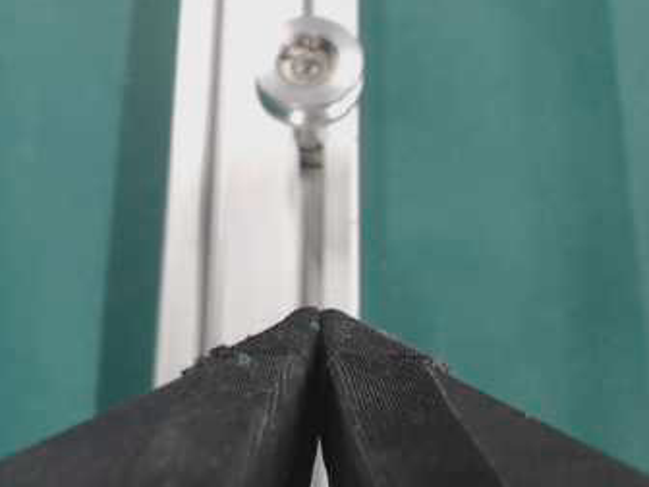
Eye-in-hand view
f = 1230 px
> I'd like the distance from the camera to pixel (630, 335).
16 inches.
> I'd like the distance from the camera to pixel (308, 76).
15 inches.
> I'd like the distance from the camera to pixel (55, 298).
16 inches.
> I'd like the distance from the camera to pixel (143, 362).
16 inches.
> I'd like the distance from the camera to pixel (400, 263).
16 inches.
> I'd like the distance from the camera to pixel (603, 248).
16 inches.
